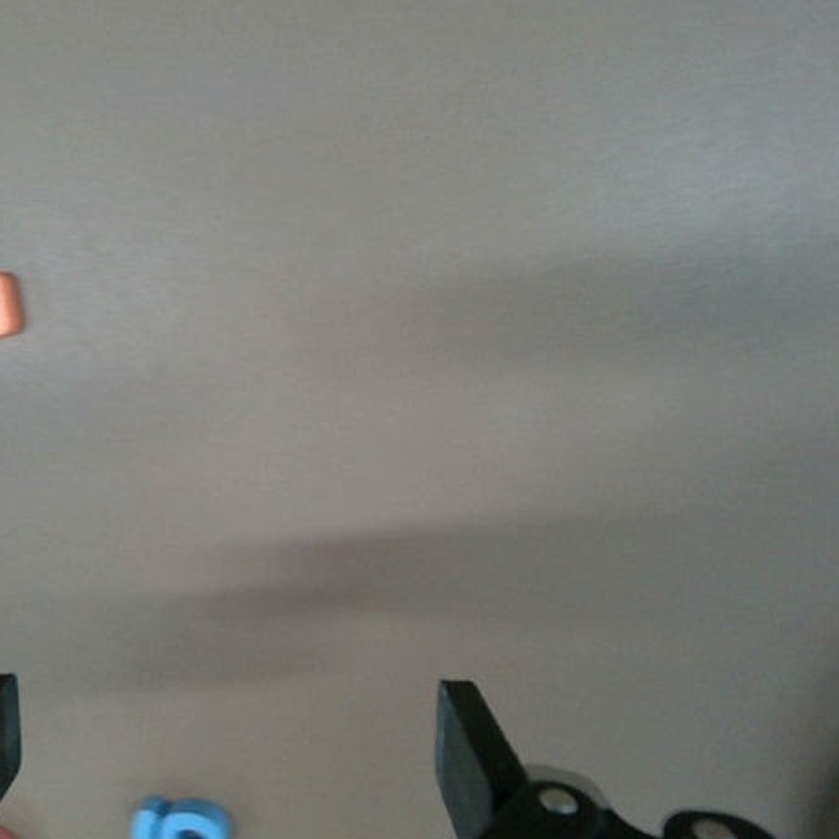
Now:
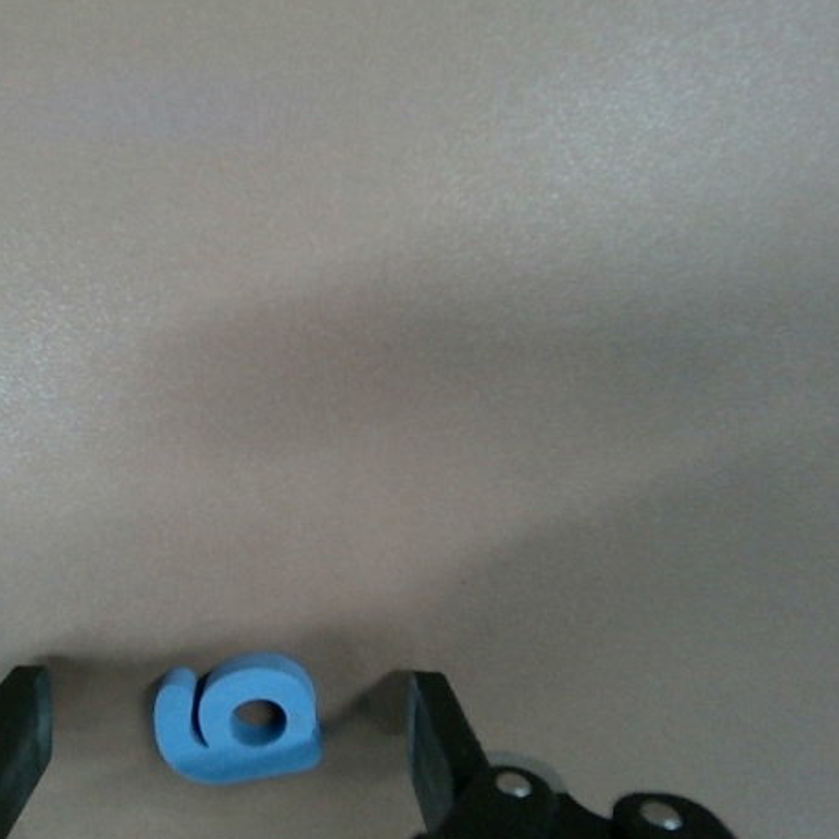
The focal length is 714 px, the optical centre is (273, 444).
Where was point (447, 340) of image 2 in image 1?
[341, 666]
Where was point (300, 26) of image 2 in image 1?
[291, 480]
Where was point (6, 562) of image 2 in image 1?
[69, 717]
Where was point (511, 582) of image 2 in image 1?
[351, 800]
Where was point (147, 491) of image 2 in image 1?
[155, 701]
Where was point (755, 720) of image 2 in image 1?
out of view
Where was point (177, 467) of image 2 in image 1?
[174, 693]
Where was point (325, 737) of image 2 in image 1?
out of view
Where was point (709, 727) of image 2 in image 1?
out of view
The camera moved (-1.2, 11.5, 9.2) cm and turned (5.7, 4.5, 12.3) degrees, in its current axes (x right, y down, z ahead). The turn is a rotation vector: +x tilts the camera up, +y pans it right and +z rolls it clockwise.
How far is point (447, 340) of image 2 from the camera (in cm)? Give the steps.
Match in image 1: (341, 666)
Lens distortion: small
With the camera's turn undone = (341, 666) rotated by (-5.7, -4.5, -12.3) degrees = (341, 730)
Parallax in y = 730 - 340 = 390 px
Pixels from centre = 730 - 444 = 286 px
Depth = (focal length * move down - pixels from centre * move ahead) / parallax = (714 * 11.5 - 286 * 9.2) / 390 = (8211 - 2631.2) / 390 = 5579.8 / 390 = 14.3 cm
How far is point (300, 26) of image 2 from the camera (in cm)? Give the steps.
Match in image 1: (291, 480)
Lens distortion: small
With the camera's turn undone = (291, 480) rotated by (-5.7, -4.5, -12.3) degrees = (250, 553)
Parallax in y = 553 - 26 = 527 px
Pixels from centre = 553 - 444 = 109 px
Depth = (focal length * move down - pixels from centre * move ahead) / parallax = (714 * 11.5 - 109 * 9.2) / 527 = (8211 - 1002.8) / 527 = 7208.2 / 527 = 13.7 cm
